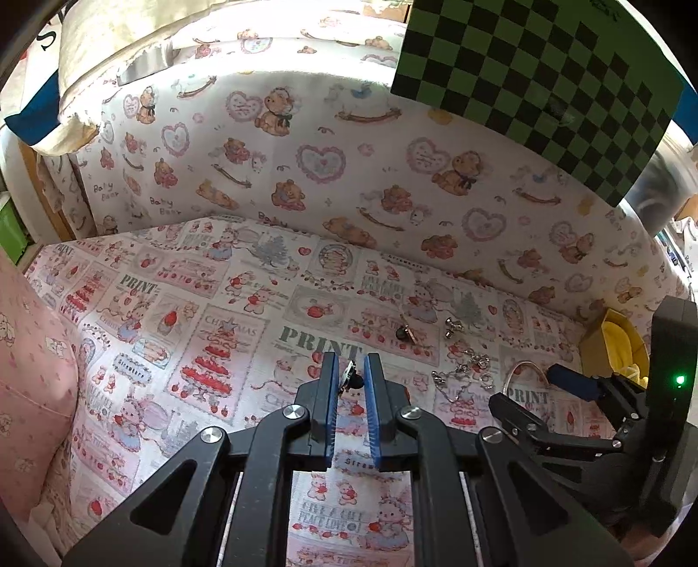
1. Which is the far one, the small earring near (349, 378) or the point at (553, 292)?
the point at (553, 292)
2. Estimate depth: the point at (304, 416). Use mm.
76 mm
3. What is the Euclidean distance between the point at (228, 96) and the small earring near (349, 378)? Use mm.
197 mm
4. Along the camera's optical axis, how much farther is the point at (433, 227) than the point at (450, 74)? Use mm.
106 mm
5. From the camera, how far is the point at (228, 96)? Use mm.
137 mm
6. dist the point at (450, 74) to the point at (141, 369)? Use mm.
255 mm
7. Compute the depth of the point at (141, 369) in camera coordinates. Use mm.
139 mm
